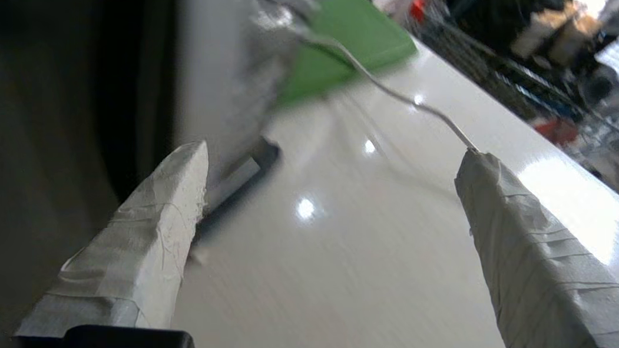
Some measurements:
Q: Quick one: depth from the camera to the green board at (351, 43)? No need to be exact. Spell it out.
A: Twenty-two inches.
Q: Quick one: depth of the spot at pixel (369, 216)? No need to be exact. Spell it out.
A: Sixteen inches.
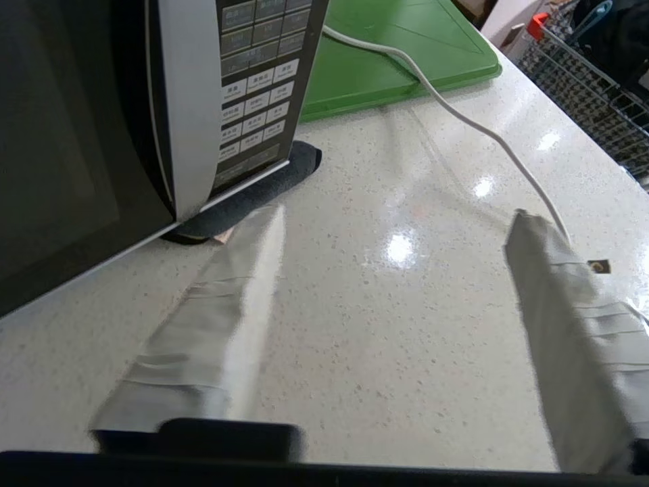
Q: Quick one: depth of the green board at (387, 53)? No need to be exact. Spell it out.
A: Twenty-two inches.
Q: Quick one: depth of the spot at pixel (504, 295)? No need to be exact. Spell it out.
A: Eighteen inches.
